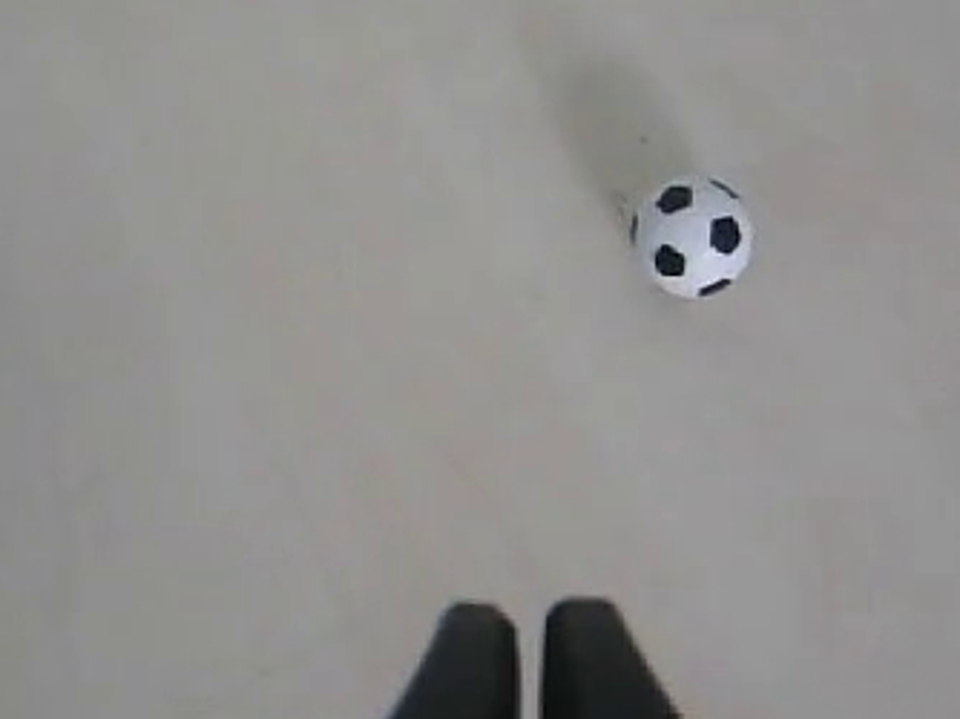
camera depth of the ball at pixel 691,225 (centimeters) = 39.7
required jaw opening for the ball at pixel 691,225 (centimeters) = 3.3
